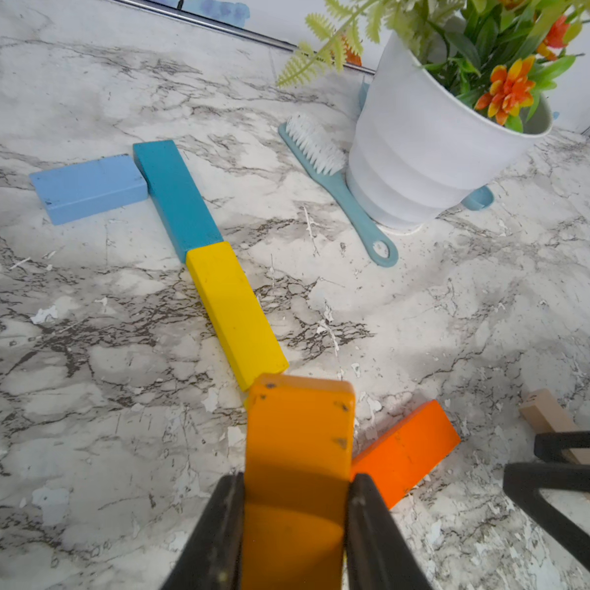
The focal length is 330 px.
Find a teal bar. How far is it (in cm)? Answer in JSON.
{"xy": [177, 199], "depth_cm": 22.6}
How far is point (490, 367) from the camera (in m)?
0.274
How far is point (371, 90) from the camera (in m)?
0.249
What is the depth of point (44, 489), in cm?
15.3
